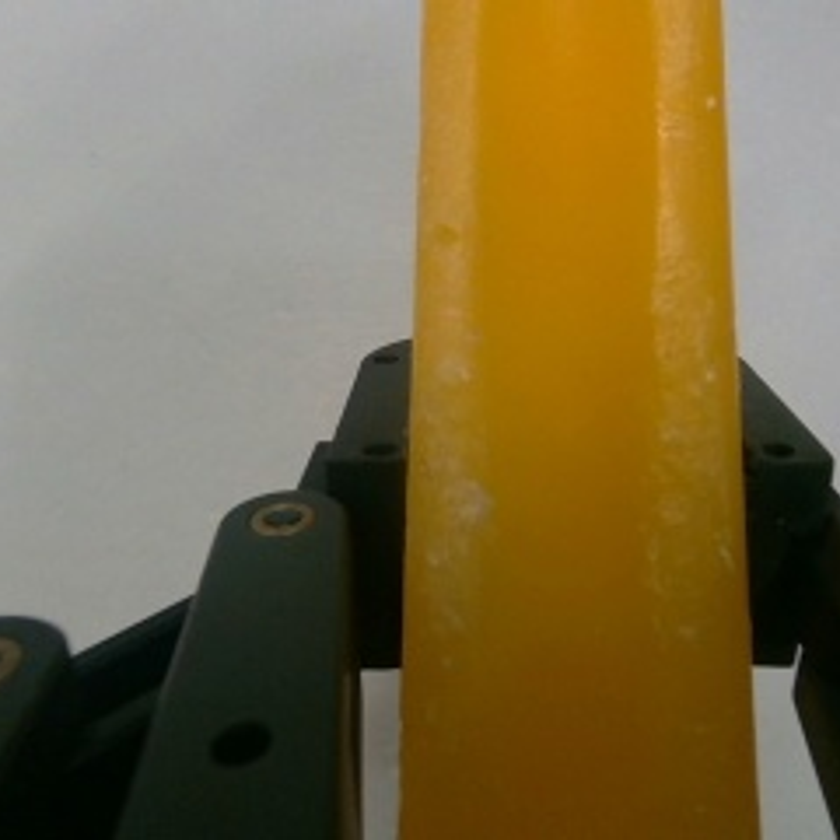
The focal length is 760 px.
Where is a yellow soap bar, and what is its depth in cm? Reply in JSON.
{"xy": [575, 621], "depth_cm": 6.9}
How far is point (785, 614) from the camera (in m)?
0.086
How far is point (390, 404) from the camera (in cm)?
9.8
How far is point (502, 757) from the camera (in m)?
0.068
